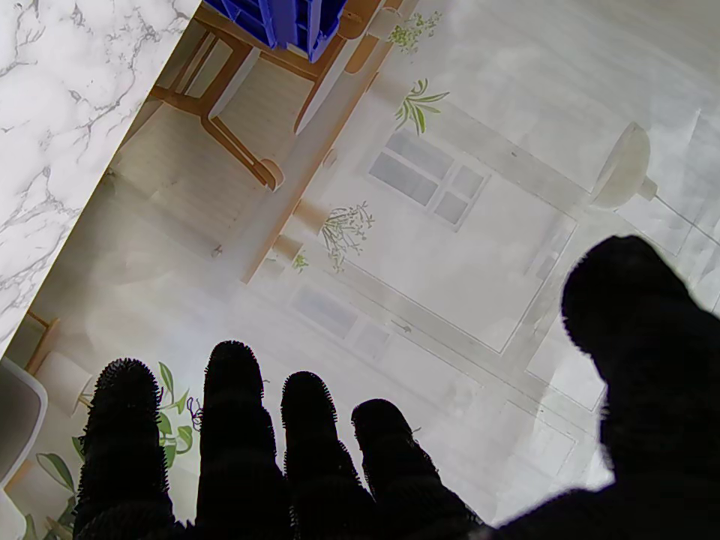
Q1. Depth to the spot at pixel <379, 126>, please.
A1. 594 millimeters.

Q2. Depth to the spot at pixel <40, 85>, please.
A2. 271 millimeters.

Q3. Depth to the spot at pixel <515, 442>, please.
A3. 589 millimeters.

